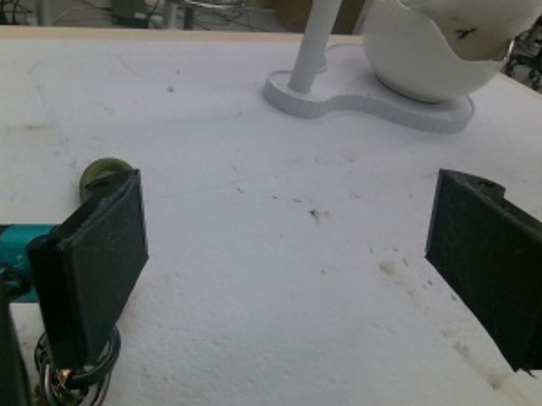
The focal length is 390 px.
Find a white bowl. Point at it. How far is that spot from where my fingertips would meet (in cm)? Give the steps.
Where the fingertips would meet: at (286, 215), depth ~ 11.4 cm
White bowl: at (420, 67), depth ~ 34.5 cm
Ahead = object depth - fingertip depth = 34.5 - 11.4 = 23.1 cm
Right of the fingertips ~ 13.8 cm
Down from the fingertips ~ -11.5 cm
Straight-line distance = sqrt(ahead**2 + right**2 + down**2) = sqrt(23.1**2 + 13.8**2 + (-11.5)**2) = 29.3 cm
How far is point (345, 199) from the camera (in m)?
0.253
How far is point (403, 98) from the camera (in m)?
0.379
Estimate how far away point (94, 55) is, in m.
0.321
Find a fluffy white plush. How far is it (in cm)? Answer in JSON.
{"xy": [483, 6], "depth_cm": 31.4}
